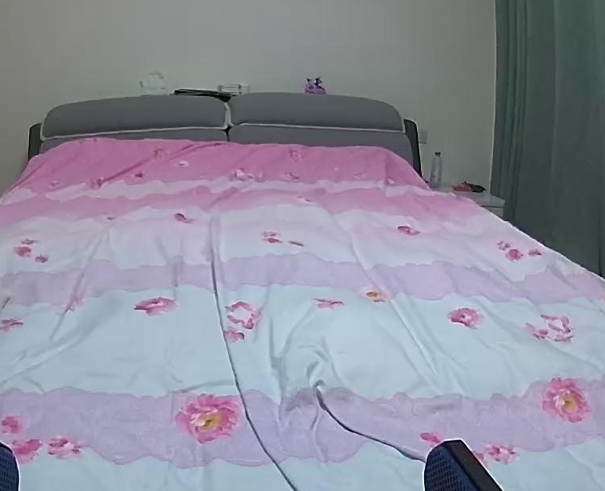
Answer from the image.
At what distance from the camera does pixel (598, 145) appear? 75.4 in
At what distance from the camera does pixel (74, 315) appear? 28.4 in
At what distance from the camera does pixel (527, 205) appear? 95.5 in
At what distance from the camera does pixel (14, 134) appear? 87.2 in
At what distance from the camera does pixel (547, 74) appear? 85.6 in
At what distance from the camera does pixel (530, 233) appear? 94.8 in
